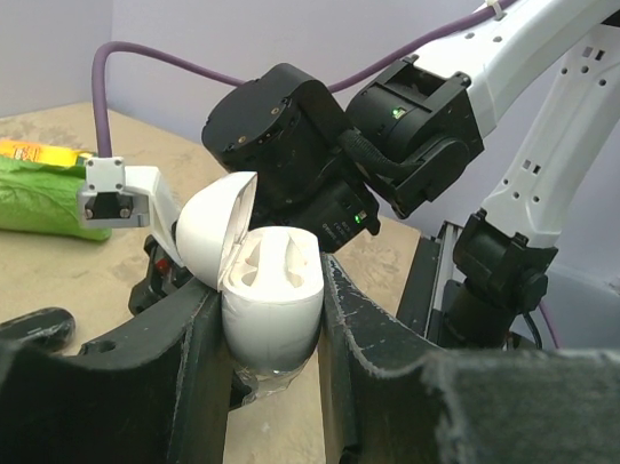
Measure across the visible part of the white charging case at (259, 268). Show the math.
Physical span ~ 4.9 cm
Edge pixels: (215, 183), (307, 359)
Span in the image = sqrt((307 - 215)**2 + (359 - 183)**2) = 199 px
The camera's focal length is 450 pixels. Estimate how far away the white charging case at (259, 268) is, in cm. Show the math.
Distance from the camera = focal length * physical span / span in the image = 450 * 4.9 / 199 = 11.1 cm
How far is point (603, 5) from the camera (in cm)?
29.7
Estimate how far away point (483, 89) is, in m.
0.274
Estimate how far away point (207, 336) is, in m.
0.087
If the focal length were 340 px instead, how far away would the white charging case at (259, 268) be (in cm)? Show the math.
Distance from the camera = focal length * physical span / span in the image = 340 * 4.9 / 199 = 8.4 cm
